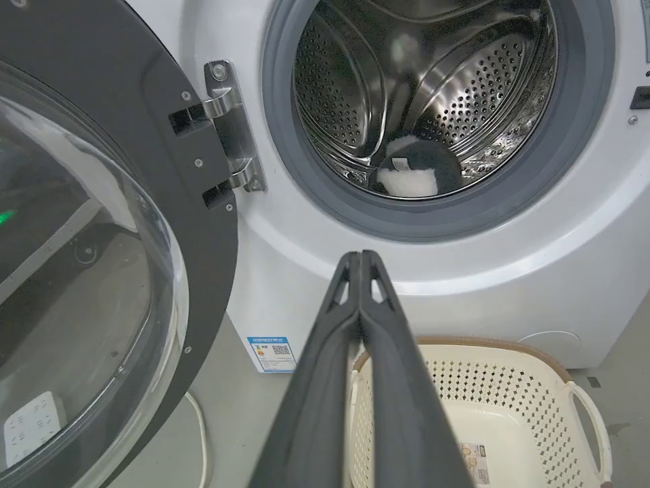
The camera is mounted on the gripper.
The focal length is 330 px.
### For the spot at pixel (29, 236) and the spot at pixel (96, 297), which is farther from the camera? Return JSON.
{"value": "spot at pixel (96, 297)"}

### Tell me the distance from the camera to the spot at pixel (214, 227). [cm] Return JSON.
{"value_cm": 34.6}

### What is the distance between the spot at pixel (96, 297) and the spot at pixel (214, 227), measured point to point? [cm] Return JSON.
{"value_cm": 11.4}

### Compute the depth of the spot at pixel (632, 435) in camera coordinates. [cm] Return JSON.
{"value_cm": 46.0}

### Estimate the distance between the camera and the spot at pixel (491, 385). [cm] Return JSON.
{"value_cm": 51.0}

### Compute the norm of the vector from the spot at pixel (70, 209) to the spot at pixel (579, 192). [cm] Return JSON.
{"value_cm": 48.6}

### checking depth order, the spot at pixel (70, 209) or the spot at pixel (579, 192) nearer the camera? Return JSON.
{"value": "spot at pixel (70, 209)"}

